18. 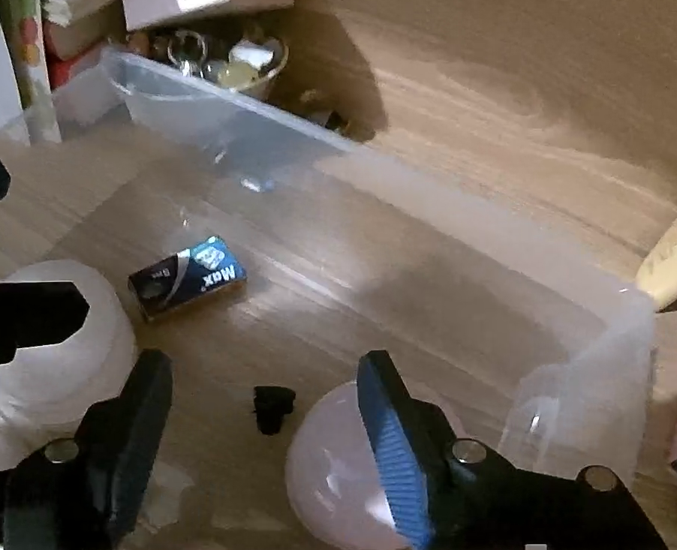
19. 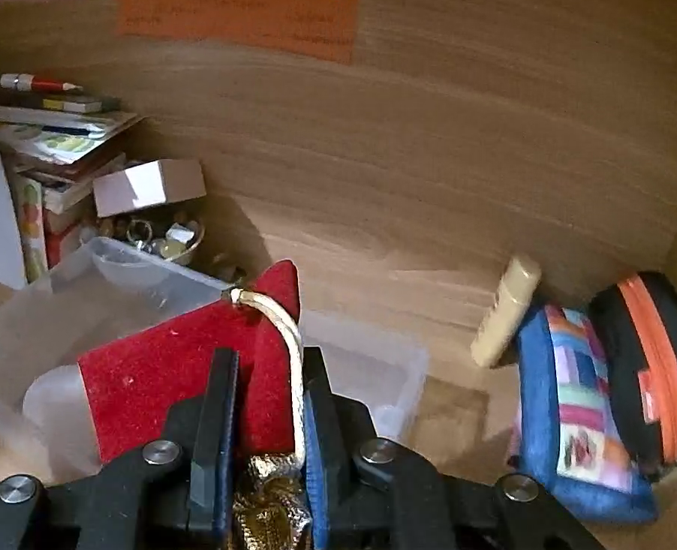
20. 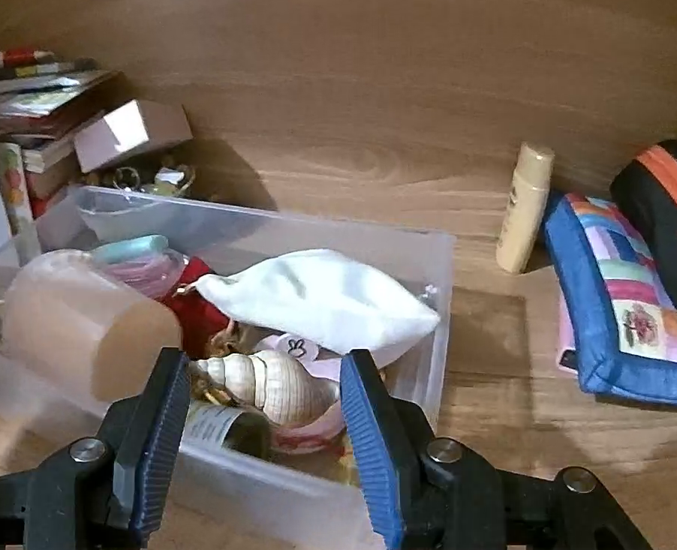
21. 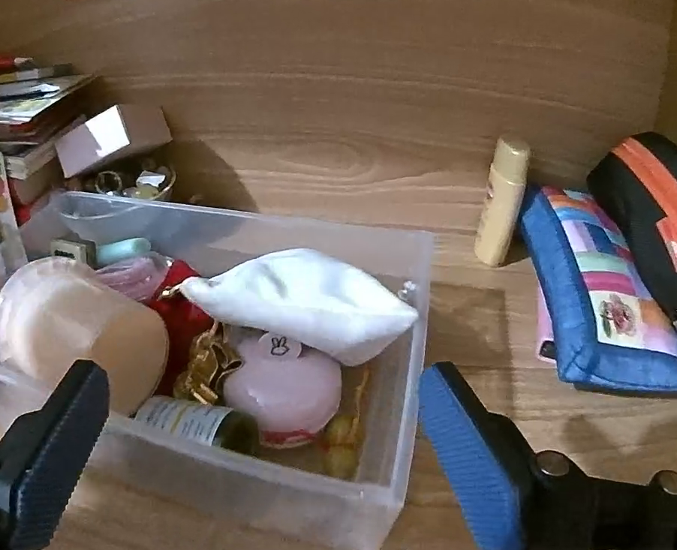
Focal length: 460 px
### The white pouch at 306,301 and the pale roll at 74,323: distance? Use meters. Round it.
roughly 0.10 m

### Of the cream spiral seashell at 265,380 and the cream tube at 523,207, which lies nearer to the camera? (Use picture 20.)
Pretty sure it's the cream spiral seashell.

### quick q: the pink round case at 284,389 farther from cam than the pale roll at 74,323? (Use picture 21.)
yes

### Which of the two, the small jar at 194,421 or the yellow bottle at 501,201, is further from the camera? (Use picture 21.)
The yellow bottle is deeper.

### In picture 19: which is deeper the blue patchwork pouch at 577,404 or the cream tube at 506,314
The cream tube.

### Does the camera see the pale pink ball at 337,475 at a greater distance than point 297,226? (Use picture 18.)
no

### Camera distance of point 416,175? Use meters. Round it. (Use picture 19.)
Looks like 0.36 m.

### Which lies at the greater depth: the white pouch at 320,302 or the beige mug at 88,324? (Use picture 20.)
The white pouch, by depth.

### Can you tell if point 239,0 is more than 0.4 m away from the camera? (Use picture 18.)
no

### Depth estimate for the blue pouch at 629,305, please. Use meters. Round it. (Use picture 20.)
Around 0.23 m.

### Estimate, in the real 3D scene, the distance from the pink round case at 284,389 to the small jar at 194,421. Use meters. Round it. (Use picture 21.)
About 0.05 m, straight-line.

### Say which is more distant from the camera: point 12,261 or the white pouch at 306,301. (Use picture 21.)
point 12,261

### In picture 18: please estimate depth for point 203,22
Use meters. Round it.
0.22 m.

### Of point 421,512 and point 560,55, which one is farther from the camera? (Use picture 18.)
The farther one is point 560,55.

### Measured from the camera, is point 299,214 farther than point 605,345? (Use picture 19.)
yes

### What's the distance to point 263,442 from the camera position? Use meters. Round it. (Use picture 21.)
Roughly 0.22 m from the viewpoint.

